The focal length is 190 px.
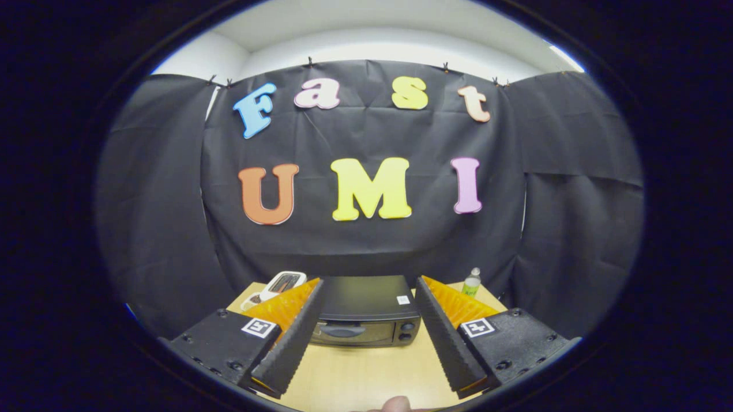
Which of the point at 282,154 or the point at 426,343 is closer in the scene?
the point at 426,343

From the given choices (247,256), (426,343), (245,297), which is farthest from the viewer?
(247,256)

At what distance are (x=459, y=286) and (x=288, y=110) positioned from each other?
130.2 centimetres

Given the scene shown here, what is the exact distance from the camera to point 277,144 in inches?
31.05

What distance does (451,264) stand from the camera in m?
0.838

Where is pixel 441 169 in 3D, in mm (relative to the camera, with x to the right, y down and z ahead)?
(364, -208, 839)

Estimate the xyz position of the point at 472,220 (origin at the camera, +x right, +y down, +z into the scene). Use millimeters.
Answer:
(543, 83, 846)

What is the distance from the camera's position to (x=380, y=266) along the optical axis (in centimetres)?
81.3

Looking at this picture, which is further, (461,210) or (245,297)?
(461,210)

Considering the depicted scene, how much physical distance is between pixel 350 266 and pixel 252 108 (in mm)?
1135

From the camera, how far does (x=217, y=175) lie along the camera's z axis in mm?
744

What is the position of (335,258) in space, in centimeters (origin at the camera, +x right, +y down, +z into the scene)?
(-13.9, 27.0, 79.9)

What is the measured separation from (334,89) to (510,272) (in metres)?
1.642

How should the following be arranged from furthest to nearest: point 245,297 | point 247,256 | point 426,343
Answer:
point 247,256 → point 245,297 → point 426,343

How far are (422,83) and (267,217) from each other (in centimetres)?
121.1

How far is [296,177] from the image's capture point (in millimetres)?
797

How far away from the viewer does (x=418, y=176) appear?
2.743 ft

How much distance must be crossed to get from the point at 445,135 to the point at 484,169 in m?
0.292

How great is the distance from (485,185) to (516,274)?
0.690 metres

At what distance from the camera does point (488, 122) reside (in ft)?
2.708

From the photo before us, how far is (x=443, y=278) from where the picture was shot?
2.739 feet

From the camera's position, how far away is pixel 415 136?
0.839 meters

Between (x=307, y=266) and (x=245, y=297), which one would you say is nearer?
(x=245, y=297)
